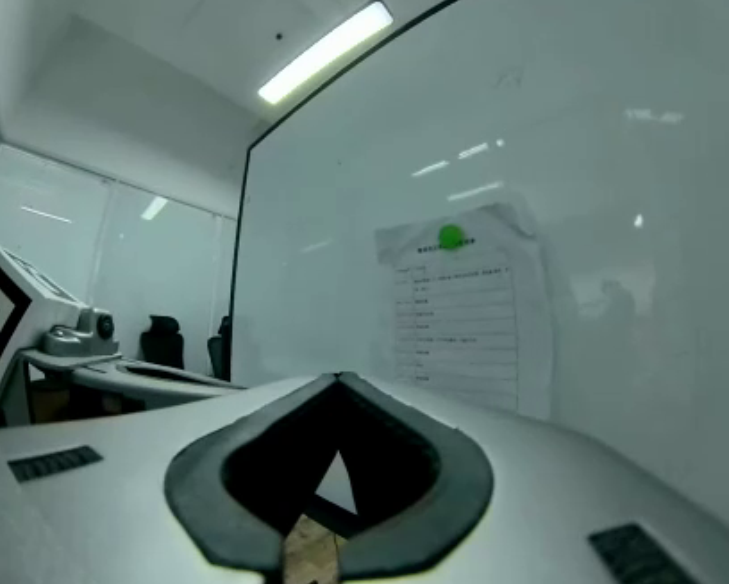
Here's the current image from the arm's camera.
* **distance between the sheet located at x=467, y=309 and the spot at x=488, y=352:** 5 cm
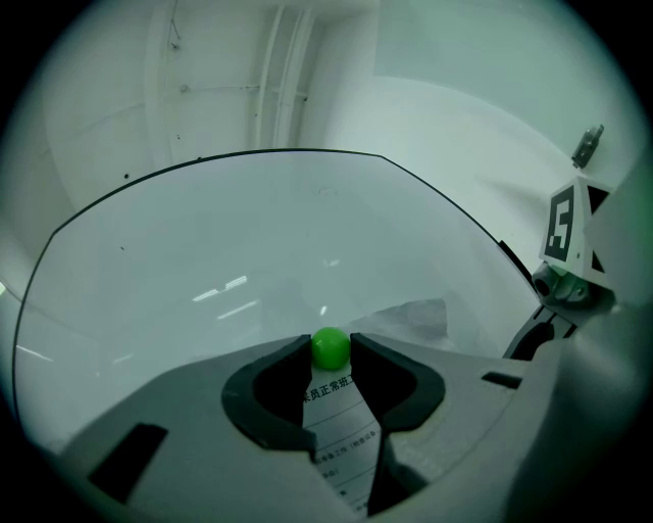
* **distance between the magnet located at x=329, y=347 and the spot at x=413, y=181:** 56 cm
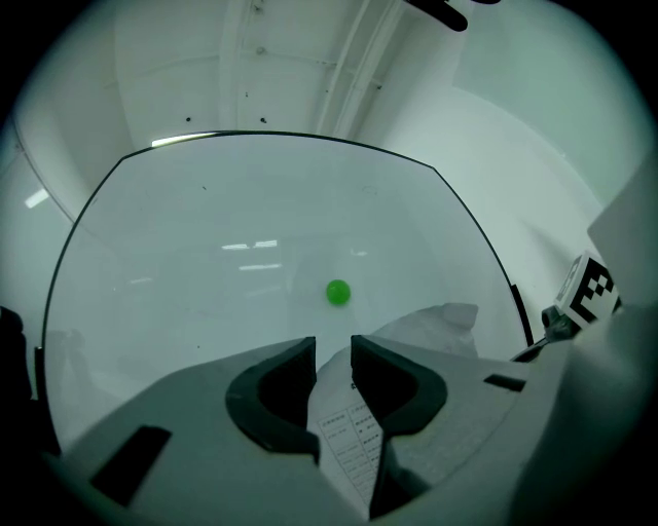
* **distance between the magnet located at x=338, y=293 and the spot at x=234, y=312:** 12 cm
